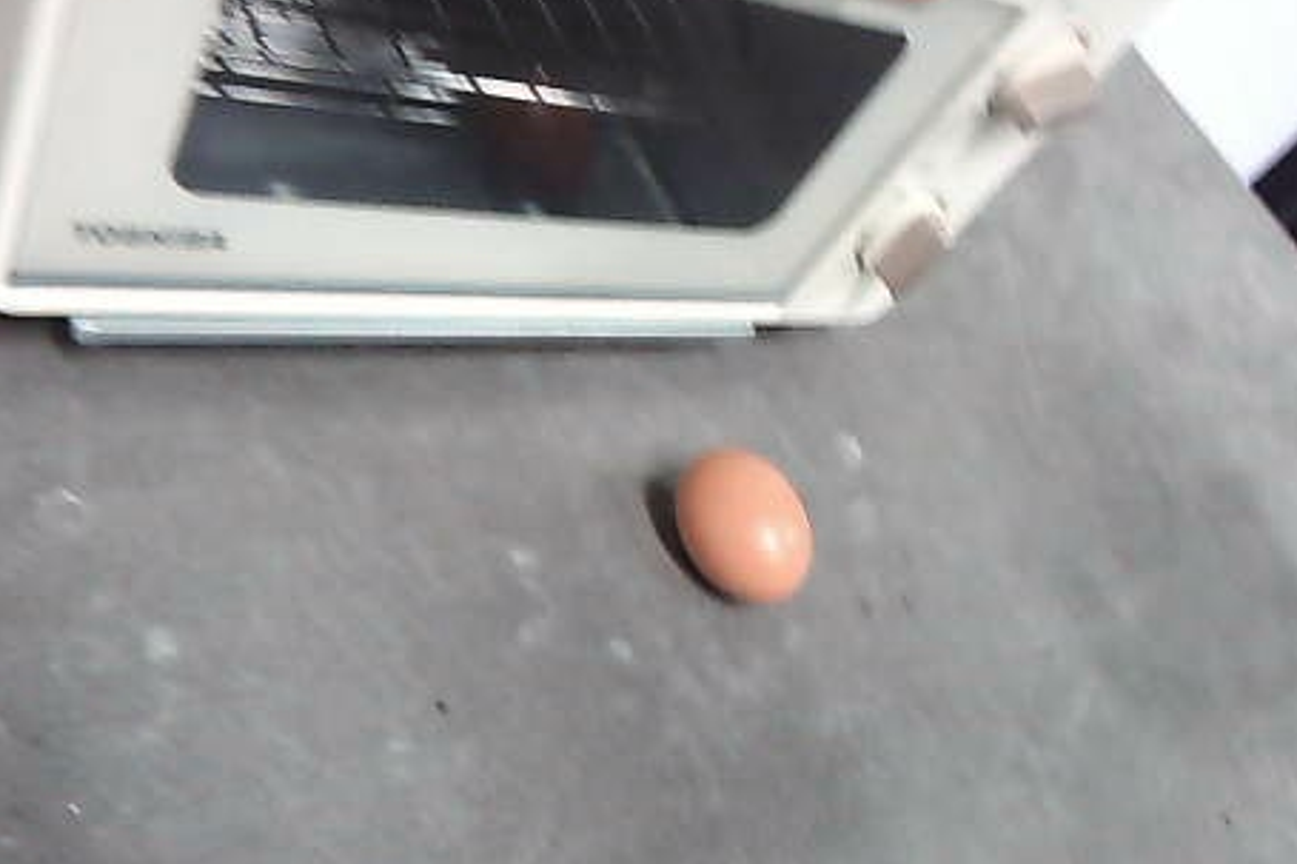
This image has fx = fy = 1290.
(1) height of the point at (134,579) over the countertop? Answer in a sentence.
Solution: Its height is 0mm.
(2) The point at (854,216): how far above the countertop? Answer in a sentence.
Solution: It's 83mm up.
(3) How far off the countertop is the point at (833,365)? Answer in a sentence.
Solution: It's 0mm up.
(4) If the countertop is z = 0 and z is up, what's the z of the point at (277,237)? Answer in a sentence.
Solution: Its height is 56mm.
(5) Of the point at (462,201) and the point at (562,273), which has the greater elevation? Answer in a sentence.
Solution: The point at (462,201) is higher.
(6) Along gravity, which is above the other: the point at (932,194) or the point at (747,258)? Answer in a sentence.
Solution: It's the point at (932,194).
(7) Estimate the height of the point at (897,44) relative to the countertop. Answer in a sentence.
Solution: Its height is 153mm.
